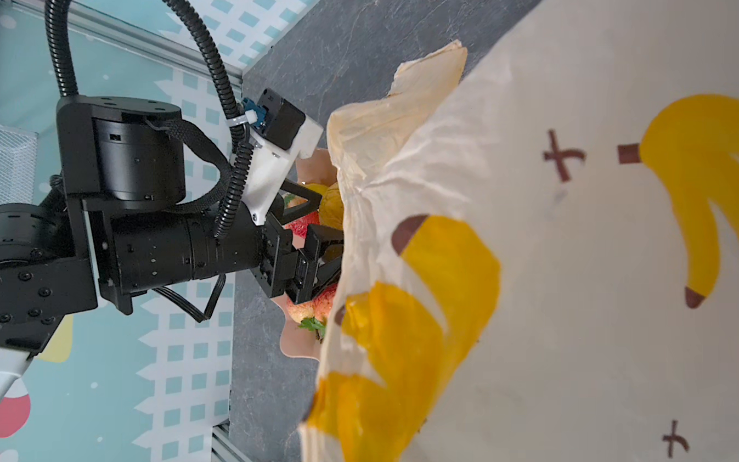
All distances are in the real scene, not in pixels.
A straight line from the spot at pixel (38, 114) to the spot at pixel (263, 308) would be 49.1 cm long.
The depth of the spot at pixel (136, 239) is 25.5 cm.
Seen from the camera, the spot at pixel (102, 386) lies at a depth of 63.5 cm.
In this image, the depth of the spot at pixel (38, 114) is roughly 62.5 cm.
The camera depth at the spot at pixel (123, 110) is 22.9 cm.
